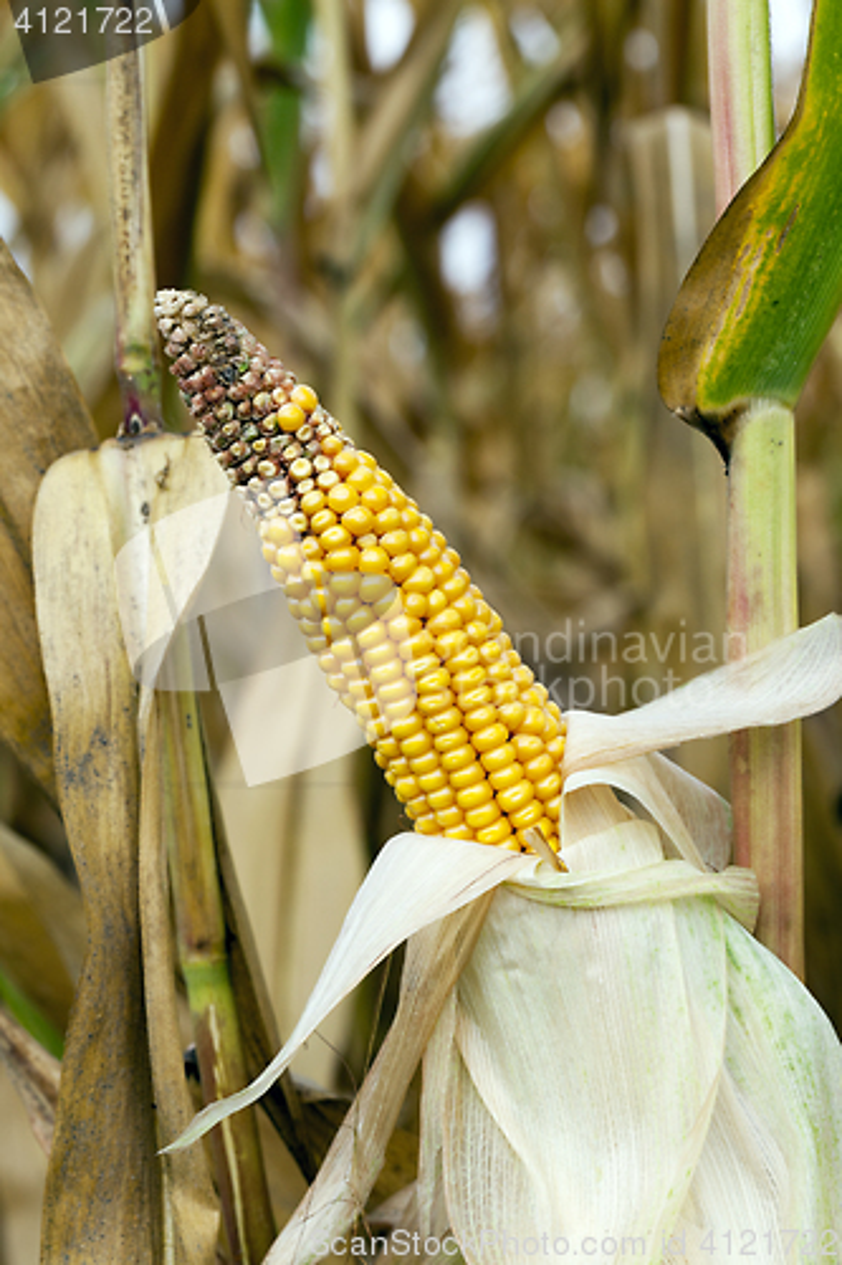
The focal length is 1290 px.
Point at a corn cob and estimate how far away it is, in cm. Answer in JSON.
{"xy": [375, 595], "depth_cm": 31.2}
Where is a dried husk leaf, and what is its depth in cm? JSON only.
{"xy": [380, 934], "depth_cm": 29.4}
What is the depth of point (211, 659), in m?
0.351
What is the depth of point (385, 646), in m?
0.315
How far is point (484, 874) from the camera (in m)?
0.298
